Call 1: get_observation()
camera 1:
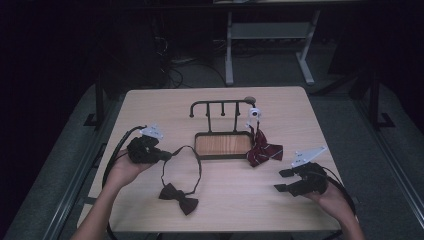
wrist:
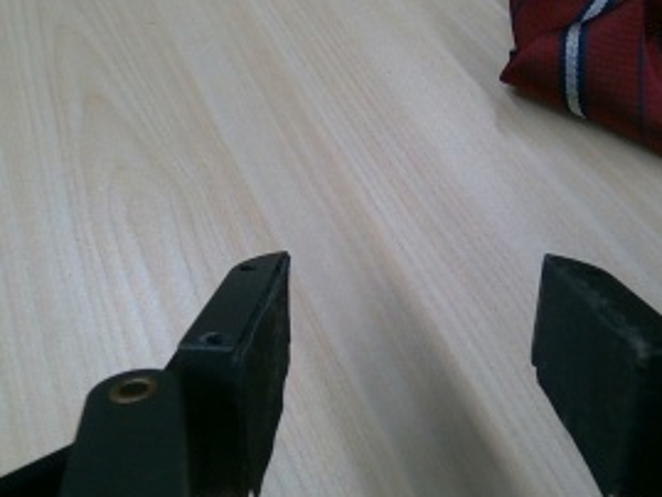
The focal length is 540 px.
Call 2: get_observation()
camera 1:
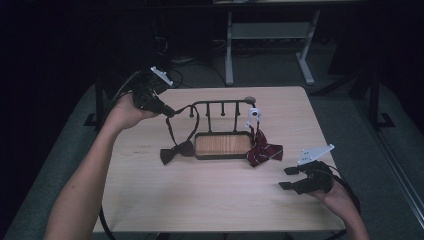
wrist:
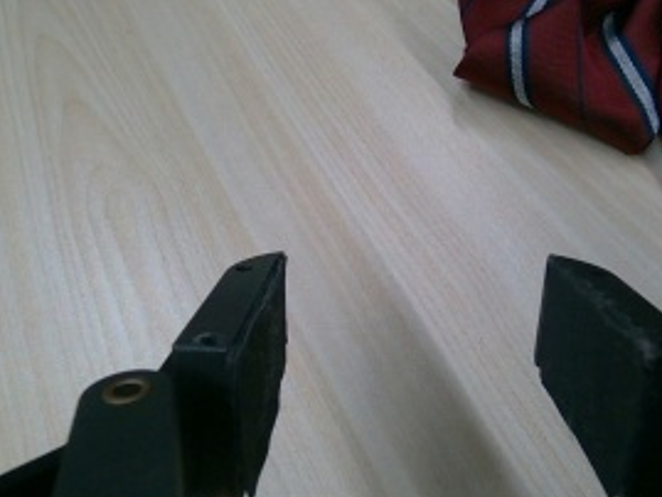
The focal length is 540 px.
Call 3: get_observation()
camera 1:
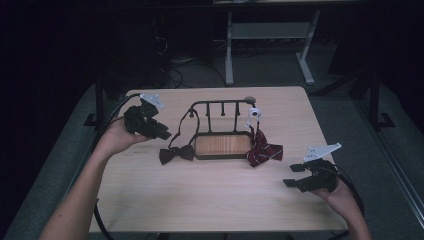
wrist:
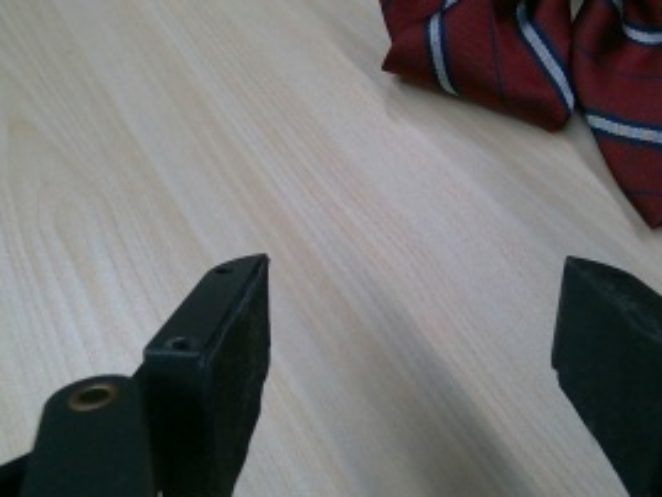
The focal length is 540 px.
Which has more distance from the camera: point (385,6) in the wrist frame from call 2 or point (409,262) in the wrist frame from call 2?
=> point (385,6) in the wrist frame from call 2
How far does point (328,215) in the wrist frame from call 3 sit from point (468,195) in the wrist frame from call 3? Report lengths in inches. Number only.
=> 1.8
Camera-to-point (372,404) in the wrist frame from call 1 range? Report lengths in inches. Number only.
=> 5.6
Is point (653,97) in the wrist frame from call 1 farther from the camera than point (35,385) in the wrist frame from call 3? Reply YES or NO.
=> NO
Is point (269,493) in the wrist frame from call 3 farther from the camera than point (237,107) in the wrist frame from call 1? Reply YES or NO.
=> NO
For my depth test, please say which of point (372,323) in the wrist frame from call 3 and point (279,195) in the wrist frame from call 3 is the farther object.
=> point (279,195) in the wrist frame from call 3
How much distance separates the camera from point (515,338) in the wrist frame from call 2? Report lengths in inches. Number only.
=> 5.8
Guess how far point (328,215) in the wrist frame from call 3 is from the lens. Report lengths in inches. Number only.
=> 7.0
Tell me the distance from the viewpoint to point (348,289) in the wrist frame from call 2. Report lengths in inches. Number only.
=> 6.4
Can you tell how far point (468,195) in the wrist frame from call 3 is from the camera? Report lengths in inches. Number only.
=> 6.8
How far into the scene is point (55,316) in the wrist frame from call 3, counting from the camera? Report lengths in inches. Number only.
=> 7.0
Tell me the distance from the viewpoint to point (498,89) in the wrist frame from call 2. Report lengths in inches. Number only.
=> 6.8
